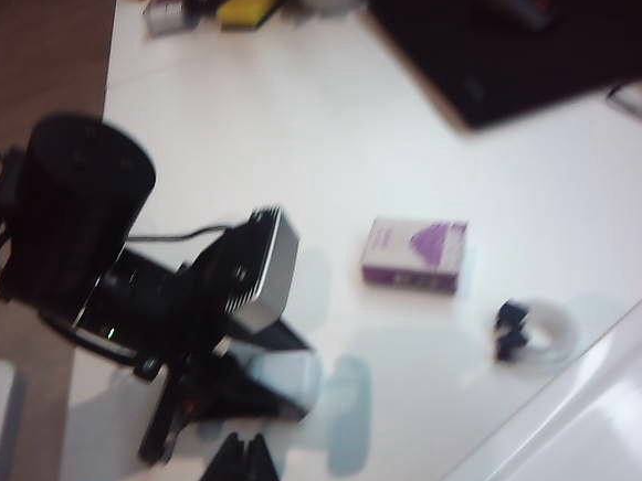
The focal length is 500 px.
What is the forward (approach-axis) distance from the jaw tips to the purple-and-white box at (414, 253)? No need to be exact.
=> Approx. 275 millimetres.
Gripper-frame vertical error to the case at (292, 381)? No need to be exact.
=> 175 millimetres down.
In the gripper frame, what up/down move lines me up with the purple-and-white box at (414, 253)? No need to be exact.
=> 117 millimetres down.
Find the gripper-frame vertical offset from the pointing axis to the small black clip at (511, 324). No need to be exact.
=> 136 millimetres down.
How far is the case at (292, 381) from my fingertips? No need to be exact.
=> Approx. 261 millimetres.
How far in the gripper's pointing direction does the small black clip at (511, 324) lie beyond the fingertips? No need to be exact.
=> Approx. 212 millimetres.
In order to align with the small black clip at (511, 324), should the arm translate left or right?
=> Right.
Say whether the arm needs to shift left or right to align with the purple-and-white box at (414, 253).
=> Right.
